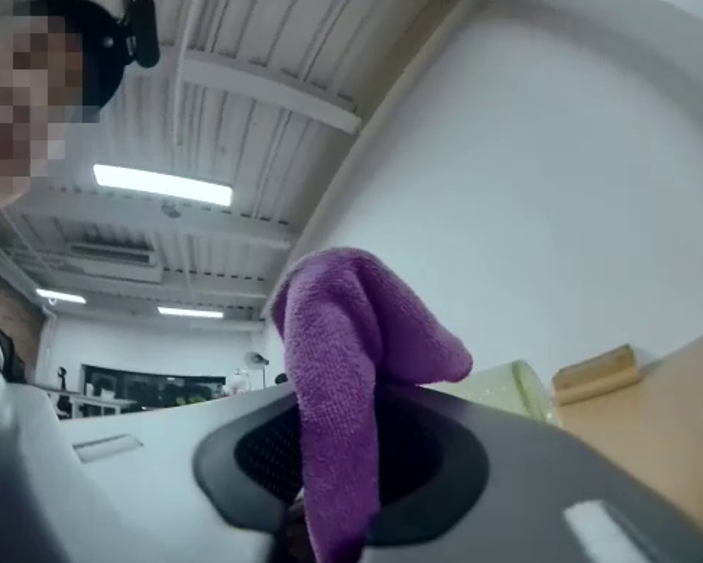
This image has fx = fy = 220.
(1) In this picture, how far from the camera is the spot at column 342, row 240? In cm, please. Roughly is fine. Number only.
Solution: 172
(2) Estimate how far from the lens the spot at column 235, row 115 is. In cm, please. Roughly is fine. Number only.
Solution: 134
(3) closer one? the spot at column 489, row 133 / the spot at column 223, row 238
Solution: spot at column 489, row 133
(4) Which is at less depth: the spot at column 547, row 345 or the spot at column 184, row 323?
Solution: spot at column 547, row 345
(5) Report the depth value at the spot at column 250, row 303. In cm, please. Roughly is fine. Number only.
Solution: 417
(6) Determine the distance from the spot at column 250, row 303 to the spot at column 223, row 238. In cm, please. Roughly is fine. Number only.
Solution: 220
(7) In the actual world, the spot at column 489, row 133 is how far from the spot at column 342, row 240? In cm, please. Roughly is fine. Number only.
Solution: 123
